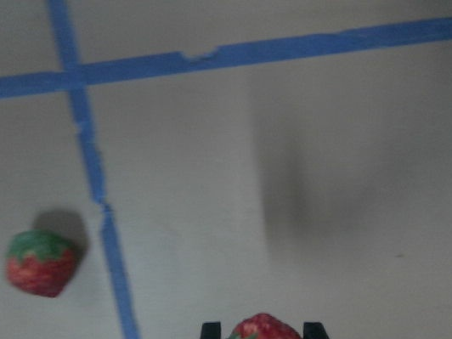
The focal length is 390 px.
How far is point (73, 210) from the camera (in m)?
0.205
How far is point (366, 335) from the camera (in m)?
0.218
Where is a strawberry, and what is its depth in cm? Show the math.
Pixel: (41, 258)
Edges: (8, 252), (73, 273)
Size in the image = √((73 − 8)² + (273 − 252)²) = 68 px
Real size ≈ 3.2 cm
Depth = focal length × real size / size in the image = 390 × 3.2 / 68 = 18.4 cm
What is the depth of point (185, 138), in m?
0.194
